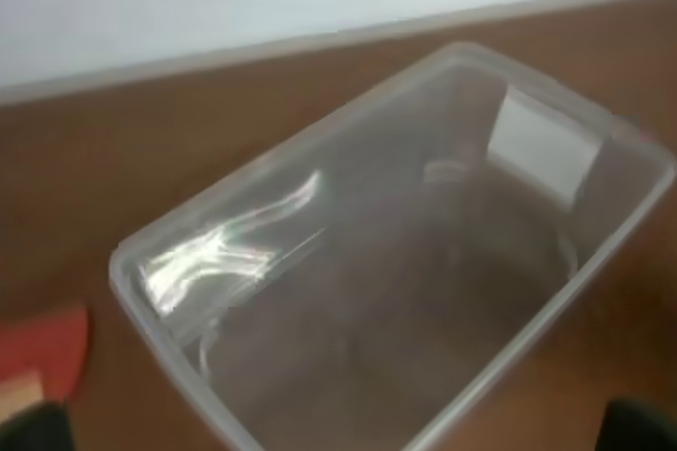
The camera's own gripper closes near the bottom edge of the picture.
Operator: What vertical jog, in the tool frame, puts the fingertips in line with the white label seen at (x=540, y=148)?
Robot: 2.3in down
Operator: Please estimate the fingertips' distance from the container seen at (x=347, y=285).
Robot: Around 12.5in
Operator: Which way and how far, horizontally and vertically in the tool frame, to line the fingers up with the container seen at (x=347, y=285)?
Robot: 0.2in right; 5.7in down
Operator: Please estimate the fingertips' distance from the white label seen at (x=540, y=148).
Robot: Around 14.9in
